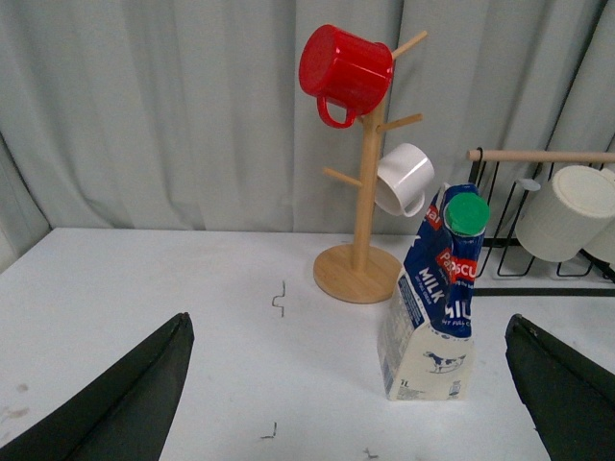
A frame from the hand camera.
- What distance separates the milk located at (437, 299) from the camera? Use centimeters. Tell me briefly.
- Roughly 31.5 centimetres.
- How far do I need to slide sideways to line up with the milk located at (437, 299)? Use centimeters. Tell me briefly.
- 9.9 centimetres to the right, approximately.
